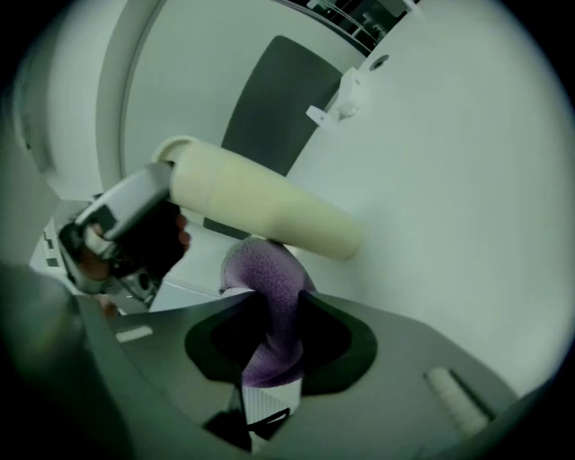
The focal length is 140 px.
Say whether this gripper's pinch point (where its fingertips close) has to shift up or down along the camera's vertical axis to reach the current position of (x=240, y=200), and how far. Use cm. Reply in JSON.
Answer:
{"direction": "up", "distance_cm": 7.3}

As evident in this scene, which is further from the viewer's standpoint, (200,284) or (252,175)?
(200,284)

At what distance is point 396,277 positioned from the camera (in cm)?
10.2

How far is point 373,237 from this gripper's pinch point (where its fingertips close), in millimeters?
119

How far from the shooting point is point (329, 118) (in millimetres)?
326

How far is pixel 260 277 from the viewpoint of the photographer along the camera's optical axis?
89 mm

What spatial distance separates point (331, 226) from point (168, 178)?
0.146m

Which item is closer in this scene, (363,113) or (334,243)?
(334,243)

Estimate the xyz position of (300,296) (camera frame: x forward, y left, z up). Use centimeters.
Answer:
(8.6, -1.1, -4.8)

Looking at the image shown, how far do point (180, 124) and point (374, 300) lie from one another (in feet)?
2.901

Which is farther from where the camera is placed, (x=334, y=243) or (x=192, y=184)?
(x=334, y=243)

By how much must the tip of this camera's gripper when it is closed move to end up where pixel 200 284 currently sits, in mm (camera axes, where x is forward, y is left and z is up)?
(597, 496, -292)

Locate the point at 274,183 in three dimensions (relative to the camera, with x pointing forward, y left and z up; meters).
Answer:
(0.110, 0.009, 0.036)

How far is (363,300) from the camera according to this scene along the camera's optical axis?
12.3 centimetres

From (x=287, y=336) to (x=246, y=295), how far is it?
0.046 meters

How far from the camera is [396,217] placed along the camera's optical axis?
117mm

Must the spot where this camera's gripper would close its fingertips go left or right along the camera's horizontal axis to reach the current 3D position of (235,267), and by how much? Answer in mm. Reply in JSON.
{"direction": "left", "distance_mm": 30}

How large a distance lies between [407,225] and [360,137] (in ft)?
0.573

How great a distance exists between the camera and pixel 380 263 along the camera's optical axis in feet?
0.398

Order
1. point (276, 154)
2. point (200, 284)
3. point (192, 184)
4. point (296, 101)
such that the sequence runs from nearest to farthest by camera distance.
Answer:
1. point (192, 184)
2. point (296, 101)
3. point (276, 154)
4. point (200, 284)

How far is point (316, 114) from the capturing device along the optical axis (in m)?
0.343

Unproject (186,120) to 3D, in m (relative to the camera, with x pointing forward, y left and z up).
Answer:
(0.453, 0.459, 0.495)

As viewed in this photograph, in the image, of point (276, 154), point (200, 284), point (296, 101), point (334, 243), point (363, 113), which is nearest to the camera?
point (334, 243)

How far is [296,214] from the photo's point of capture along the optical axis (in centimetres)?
11.7

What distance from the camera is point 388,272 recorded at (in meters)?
0.110

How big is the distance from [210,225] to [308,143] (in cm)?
56.7

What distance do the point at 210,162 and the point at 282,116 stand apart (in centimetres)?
40.0
